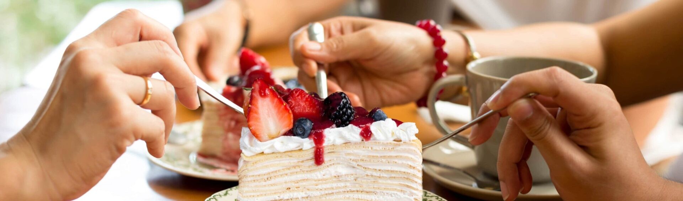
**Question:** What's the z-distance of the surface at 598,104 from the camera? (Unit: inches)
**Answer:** Close to 19.7 in.

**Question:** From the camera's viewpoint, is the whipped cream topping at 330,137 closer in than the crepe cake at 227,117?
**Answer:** yep

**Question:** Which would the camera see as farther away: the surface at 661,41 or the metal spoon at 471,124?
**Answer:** My answer is the surface at 661,41.

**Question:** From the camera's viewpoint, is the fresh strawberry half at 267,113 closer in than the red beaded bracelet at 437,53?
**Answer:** yep

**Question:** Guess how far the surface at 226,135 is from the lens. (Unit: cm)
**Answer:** It's 69.7 cm away.

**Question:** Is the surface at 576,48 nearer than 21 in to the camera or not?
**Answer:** nope

